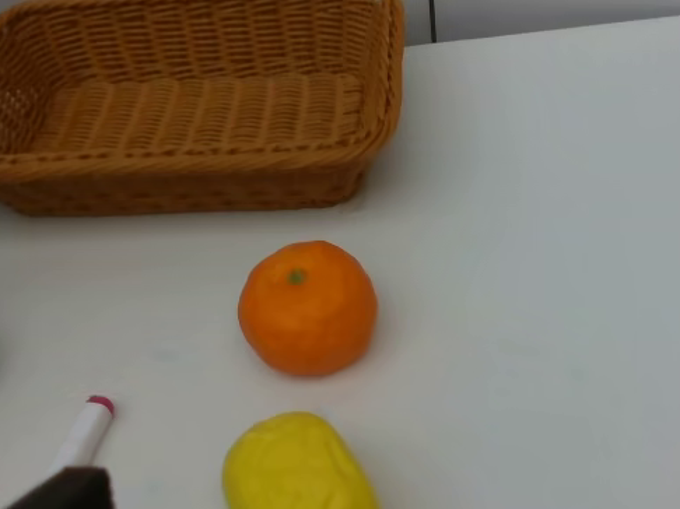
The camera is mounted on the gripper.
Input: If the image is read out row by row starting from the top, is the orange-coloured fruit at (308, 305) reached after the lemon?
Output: no
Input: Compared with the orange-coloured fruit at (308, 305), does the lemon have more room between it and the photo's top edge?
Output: yes
